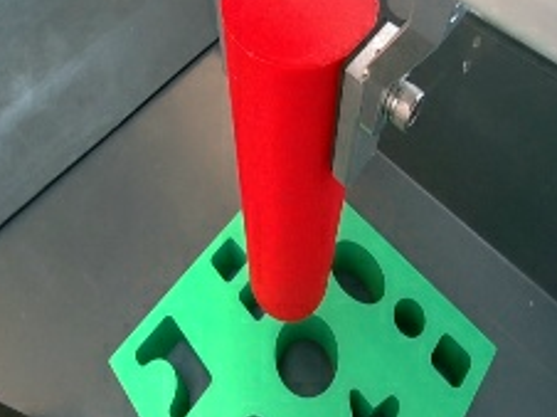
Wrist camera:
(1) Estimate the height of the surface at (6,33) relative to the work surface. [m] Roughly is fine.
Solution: 0.10 m.
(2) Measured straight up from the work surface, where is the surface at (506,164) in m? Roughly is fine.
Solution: 0.08 m.
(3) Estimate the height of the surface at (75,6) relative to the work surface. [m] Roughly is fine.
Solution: 0.09 m.
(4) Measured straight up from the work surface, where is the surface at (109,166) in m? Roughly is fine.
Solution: 0.00 m.
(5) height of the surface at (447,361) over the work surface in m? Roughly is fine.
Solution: 0.02 m.
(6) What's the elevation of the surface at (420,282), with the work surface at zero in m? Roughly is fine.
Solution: 0.05 m.
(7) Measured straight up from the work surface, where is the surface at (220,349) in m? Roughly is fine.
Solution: 0.05 m.
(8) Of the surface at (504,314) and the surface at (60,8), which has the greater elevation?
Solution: The surface at (60,8).
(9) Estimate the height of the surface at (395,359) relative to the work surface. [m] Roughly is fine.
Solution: 0.05 m.
